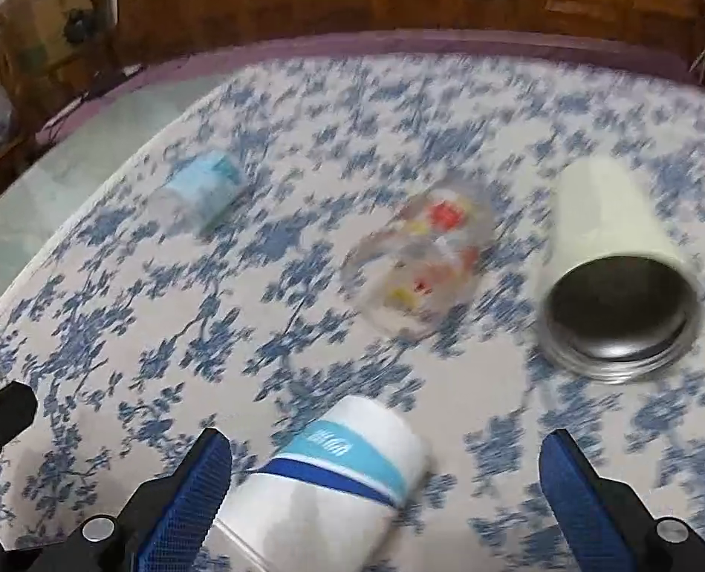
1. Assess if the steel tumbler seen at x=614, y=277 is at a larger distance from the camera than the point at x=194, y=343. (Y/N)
N
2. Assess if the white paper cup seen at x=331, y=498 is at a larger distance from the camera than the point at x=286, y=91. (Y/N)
N
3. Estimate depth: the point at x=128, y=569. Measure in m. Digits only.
0.065
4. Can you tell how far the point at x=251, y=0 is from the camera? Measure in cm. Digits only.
132.8
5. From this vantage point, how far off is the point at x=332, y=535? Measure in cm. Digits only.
15.4
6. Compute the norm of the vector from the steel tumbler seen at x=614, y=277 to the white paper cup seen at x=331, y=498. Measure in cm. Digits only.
19.2
